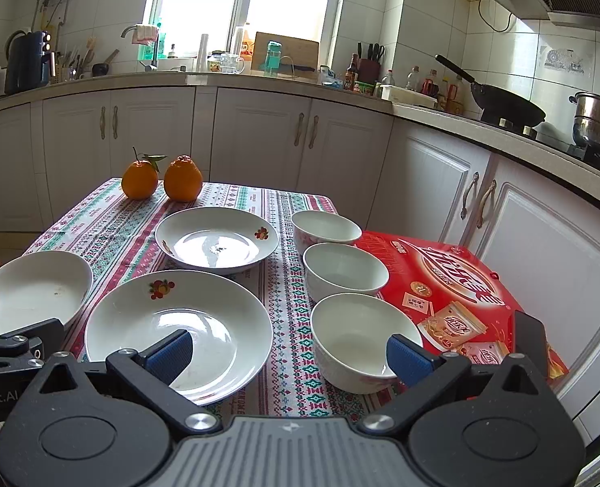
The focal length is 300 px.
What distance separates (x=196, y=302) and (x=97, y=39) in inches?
72.02

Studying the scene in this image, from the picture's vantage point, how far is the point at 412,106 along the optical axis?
1.020 meters

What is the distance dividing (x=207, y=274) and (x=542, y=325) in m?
0.585

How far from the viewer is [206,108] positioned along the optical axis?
1.103m

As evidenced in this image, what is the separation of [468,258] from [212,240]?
1.829 feet

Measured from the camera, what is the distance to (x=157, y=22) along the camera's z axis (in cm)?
127.0

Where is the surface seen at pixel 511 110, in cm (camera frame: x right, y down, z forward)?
(73.6, -47.9, 78.9)

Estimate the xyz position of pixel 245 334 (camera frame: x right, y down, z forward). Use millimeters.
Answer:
(-56, 93, 296)

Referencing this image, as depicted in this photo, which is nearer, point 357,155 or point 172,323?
point 172,323

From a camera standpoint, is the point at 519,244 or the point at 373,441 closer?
the point at 373,441

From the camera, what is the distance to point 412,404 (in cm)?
6.1

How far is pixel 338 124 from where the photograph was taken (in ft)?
4.034

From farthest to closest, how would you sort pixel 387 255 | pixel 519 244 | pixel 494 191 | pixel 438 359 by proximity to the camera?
pixel 494 191, pixel 519 244, pixel 387 255, pixel 438 359

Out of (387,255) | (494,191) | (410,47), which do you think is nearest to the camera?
(387,255)

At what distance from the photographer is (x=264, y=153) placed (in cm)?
124.5

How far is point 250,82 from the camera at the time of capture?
1058mm

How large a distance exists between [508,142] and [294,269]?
2.033ft

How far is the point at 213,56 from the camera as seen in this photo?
4.389 feet

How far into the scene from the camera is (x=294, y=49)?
142.3cm

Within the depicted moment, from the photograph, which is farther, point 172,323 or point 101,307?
point 172,323

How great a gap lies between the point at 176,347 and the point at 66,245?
1.407ft

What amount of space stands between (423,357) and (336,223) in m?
0.424

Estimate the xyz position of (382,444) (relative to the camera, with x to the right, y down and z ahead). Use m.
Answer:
(0.016, 0.038, 0.047)
